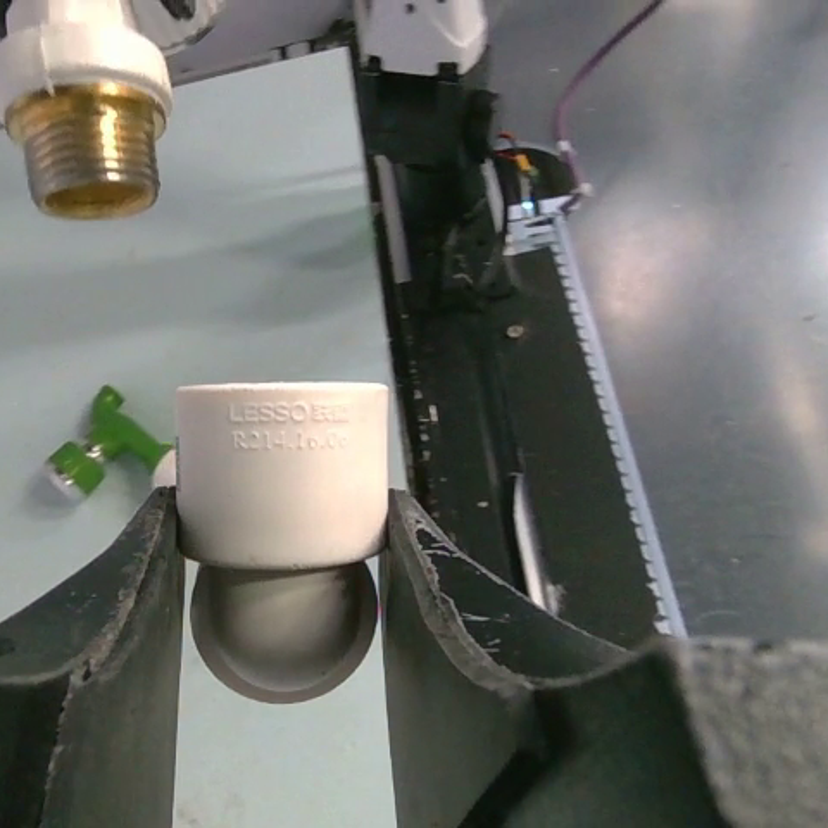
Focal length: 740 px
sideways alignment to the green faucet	13 centimetres left.
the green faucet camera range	53 centimetres.
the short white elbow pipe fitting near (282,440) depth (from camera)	11 centimetres.
